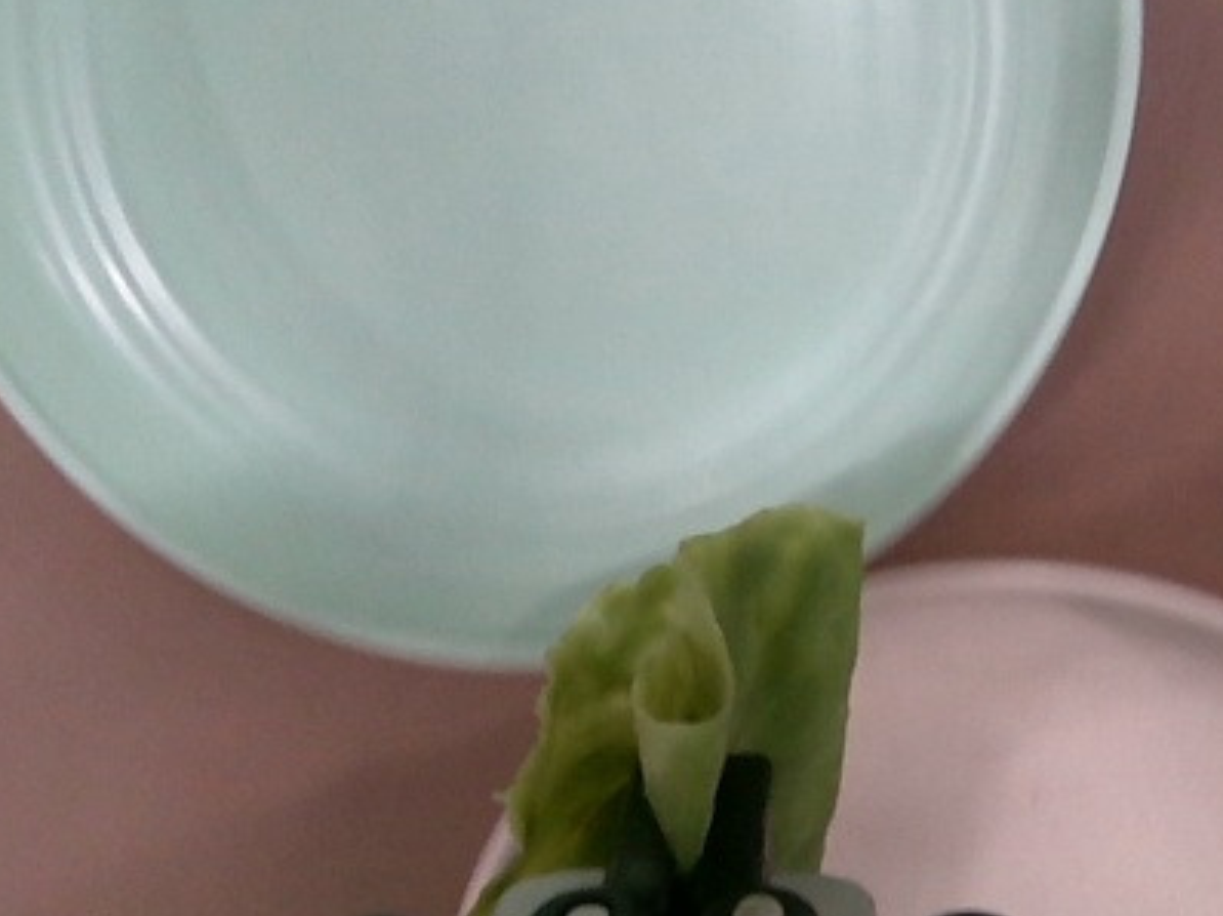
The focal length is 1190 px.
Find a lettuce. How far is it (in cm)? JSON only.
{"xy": [708, 659], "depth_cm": 14.5}
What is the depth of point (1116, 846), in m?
0.217
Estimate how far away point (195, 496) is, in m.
0.202
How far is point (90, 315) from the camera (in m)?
0.201
